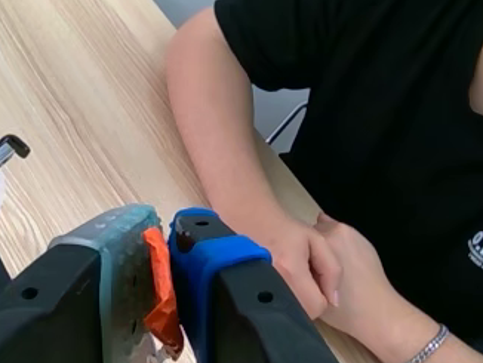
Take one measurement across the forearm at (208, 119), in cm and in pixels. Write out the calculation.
True size ≈ 8.0 cm
Endpoints: (177, 128), (251, 107)
Size in the image = √((251 − 177)² + (128 − 107)²) = 77 px
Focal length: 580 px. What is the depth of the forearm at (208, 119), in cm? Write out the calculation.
Distance from the camera = focal length × true size ÷ size in the image = 580 × 8.0 ÷ 77 = 60.3 cm
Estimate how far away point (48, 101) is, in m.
0.583
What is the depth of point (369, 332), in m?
0.511
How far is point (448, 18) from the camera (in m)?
0.527
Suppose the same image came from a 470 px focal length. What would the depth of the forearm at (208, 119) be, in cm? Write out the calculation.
Distance from the camera = focal length × true size ÷ size in the image = 470 × 8.0 ÷ 77 = 48.8 cm
